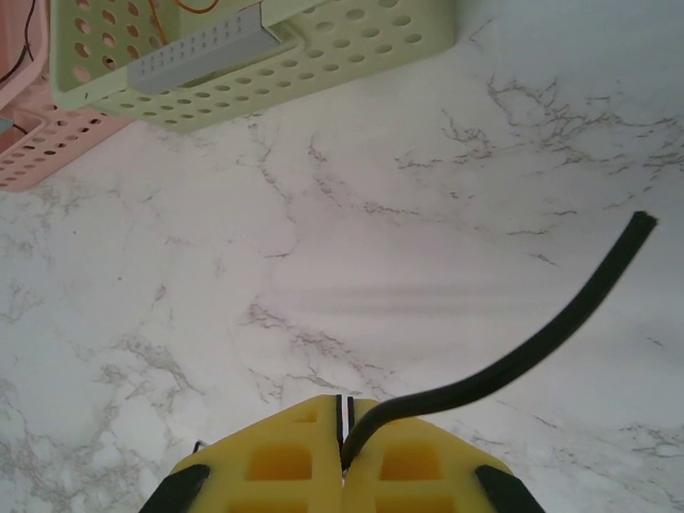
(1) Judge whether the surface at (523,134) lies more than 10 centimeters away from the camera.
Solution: yes
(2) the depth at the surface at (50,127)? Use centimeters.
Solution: around 30.3 centimeters
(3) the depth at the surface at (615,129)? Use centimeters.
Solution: around 17.5 centimeters
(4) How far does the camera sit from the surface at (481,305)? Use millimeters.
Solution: around 195 millimeters
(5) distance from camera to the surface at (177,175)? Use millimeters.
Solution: around 296 millimeters
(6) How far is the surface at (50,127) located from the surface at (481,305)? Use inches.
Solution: around 12.5 inches
